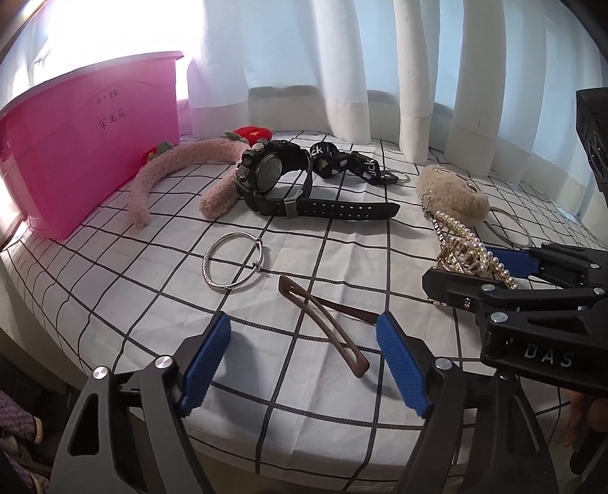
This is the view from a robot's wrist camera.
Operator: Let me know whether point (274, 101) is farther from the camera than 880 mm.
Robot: No.
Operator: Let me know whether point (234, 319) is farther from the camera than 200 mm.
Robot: No.
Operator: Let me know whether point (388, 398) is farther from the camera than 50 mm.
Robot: Yes.
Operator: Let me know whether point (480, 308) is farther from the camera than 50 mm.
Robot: Yes.
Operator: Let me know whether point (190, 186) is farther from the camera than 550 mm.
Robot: No.
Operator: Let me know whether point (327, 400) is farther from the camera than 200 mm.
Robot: No.
